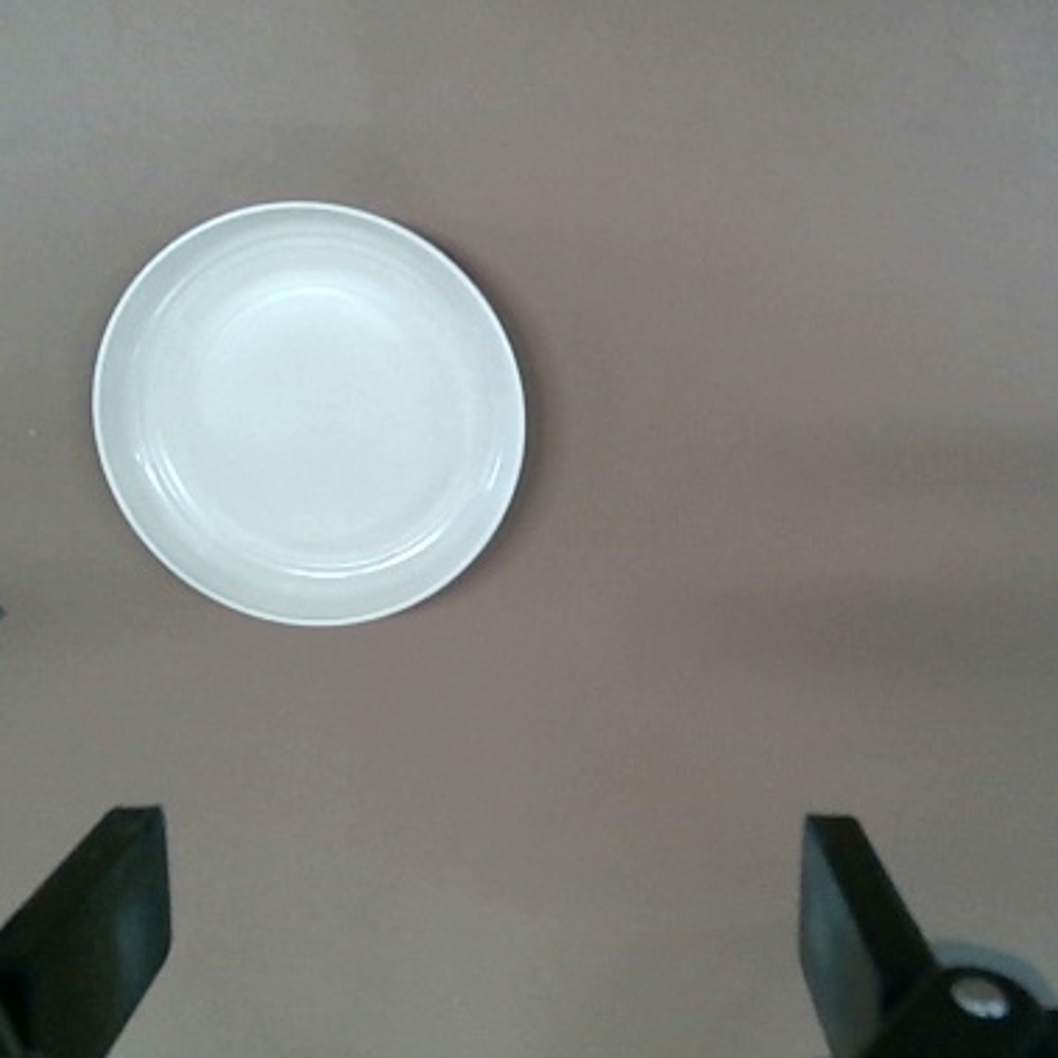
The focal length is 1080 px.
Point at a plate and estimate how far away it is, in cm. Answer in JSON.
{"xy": [308, 383], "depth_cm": 51.1}
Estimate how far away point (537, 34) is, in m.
0.480
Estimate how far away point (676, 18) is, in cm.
47.7
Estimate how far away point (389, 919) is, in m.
0.581
